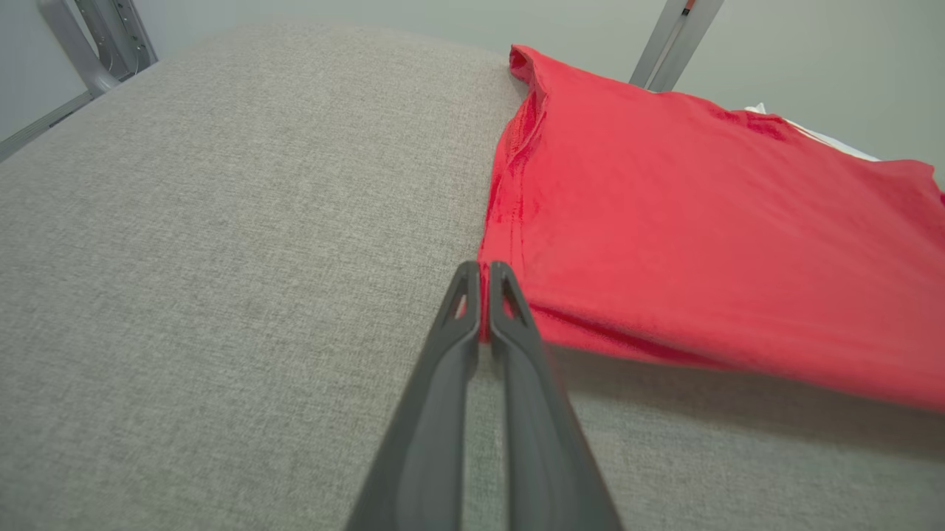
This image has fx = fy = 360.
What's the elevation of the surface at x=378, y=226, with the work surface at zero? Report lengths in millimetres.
0mm
